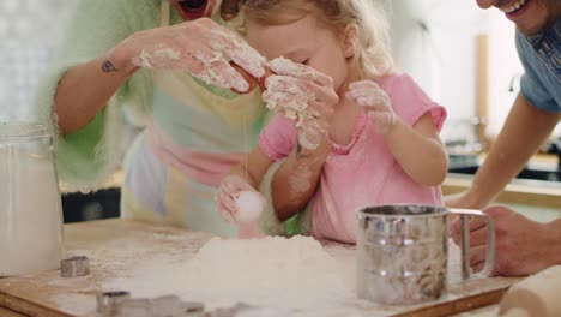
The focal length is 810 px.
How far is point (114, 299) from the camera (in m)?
1.07
